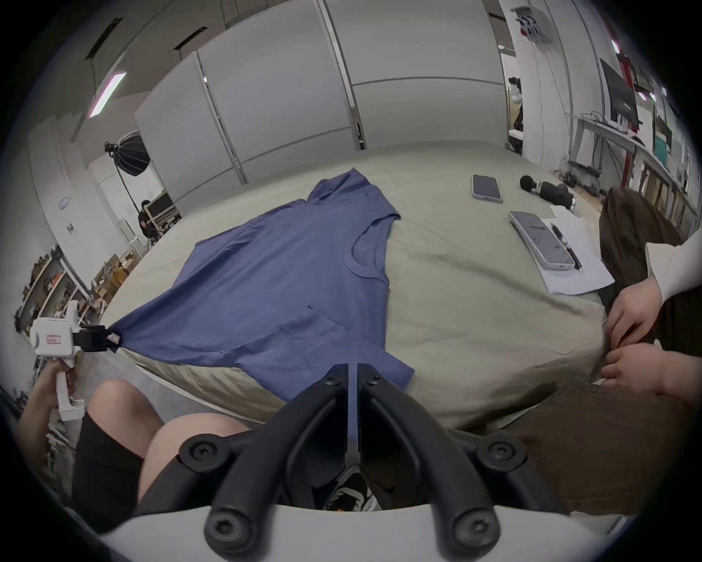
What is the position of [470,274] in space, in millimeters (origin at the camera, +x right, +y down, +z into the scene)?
(171, -10, 267)

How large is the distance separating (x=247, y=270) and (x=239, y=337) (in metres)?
0.17

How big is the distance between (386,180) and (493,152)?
0.62 m

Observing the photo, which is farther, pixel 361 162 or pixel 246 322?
pixel 361 162

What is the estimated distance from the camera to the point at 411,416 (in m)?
0.06

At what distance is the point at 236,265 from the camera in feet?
1.40

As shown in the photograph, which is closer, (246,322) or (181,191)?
(246,322)

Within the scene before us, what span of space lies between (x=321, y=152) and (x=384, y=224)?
1.33 meters

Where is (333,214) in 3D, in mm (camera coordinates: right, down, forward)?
(-39, -153, 456)

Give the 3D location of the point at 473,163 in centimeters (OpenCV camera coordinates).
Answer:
(43.6, -42.0, 57.6)

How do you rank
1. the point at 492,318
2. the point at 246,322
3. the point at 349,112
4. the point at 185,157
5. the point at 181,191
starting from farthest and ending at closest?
1. the point at 181,191
2. the point at 185,157
3. the point at 349,112
4. the point at 246,322
5. the point at 492,318

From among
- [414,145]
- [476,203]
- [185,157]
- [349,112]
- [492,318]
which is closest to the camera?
[492,318]

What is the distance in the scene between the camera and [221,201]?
95.6 cm

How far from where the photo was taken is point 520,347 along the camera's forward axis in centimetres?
18.0

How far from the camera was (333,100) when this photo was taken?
1.08m

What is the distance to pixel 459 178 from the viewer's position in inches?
19.49

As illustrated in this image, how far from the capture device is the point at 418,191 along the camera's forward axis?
47.2 cm

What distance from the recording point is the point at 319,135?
1272 millimetres

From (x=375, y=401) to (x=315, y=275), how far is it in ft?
0.91

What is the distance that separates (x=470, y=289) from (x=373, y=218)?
23.6 cm

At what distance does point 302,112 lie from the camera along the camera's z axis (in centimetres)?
114.2

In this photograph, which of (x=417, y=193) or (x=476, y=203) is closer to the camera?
(x=476, y=203)

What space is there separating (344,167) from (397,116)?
852mm
